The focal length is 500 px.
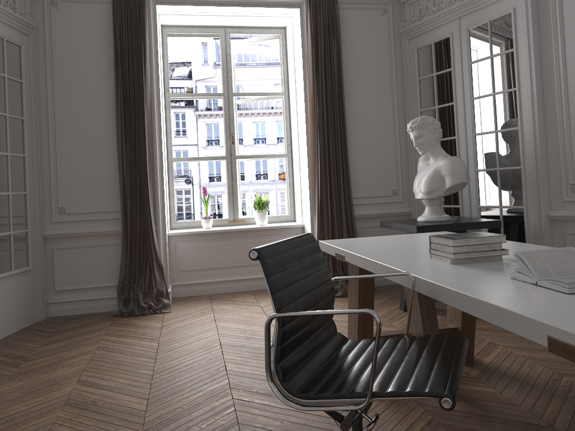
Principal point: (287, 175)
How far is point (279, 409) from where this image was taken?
247cm

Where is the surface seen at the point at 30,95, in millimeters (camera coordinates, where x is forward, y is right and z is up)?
(4564, -2362, 732)

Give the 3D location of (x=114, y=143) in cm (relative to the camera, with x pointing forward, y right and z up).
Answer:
(486, -169, 31)

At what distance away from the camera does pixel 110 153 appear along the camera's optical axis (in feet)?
15.9

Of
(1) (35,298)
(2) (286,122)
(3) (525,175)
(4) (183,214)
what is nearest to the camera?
(3) (525,175)

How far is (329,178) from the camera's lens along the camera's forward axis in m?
5.18

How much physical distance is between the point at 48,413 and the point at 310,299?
1772mm

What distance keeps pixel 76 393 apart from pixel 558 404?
254cm

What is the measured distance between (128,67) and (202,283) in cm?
236

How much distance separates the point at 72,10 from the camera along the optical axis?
4830 millimetres

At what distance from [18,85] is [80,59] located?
65 centimetres

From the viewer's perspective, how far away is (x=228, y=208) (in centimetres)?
586

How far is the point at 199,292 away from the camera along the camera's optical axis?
5298 millimetres

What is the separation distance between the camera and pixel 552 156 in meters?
3.97

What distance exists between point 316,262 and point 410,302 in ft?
1.23

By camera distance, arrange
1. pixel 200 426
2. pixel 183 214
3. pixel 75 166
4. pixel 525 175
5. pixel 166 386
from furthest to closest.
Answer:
pixel 183 214, pixel 75 166, pixel 525 175, pixel 166 386, pixel 200 426

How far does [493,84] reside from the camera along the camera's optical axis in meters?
4.38

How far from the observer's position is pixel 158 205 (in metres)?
4.87

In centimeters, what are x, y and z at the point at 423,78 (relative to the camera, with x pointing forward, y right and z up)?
(515, 141, 101)

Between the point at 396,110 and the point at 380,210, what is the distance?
1105mm

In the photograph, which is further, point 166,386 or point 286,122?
point 286,122

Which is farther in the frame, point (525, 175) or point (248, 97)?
point (248, 97)

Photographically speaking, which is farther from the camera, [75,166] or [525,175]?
[75,166]
